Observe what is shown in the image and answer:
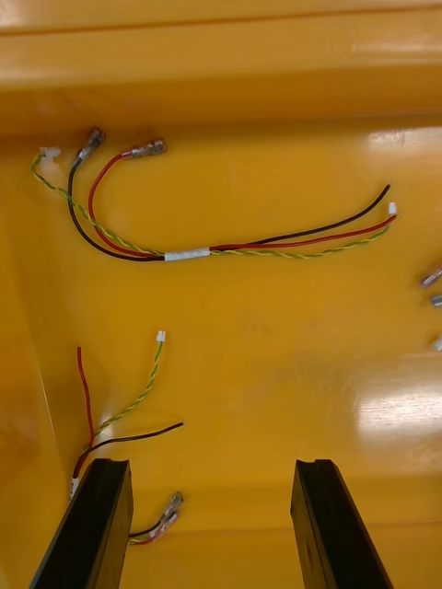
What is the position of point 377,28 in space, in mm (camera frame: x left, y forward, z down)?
(-51, 111, -82)

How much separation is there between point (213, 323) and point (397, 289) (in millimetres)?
106

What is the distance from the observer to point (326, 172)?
18.5 centimetres

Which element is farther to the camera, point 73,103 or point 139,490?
point 139,490

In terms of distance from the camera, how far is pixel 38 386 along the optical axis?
0.712 feet

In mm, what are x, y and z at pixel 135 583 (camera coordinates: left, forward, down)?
(50, 233, 188)

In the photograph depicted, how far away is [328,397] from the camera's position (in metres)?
0.224

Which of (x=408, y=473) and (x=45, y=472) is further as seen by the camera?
(x=408, y=473)

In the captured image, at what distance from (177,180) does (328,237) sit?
3.35 inches

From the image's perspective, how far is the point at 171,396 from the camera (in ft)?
0.732

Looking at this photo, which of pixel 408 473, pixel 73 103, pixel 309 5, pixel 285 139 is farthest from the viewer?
pixel 408 473

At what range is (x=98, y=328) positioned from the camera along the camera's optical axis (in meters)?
0.209

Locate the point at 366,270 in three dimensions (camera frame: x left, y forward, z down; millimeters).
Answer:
(-84, 200, -13)

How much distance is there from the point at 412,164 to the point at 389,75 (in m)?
0.073

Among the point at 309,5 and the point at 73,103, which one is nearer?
the point at 309,5

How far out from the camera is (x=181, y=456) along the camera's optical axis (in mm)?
237

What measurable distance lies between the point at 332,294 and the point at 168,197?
10.4cm

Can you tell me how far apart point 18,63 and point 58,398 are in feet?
0.587

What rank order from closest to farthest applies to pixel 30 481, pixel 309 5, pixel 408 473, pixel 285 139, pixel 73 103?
pixel 309 5
pixel 73 103
pixel 285 139
pixel 30 481
pixel 408 473

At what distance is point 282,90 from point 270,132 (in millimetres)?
45

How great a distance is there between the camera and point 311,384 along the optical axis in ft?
0.726

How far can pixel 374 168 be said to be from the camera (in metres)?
0.185

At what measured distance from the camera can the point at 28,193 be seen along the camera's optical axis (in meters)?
0.186
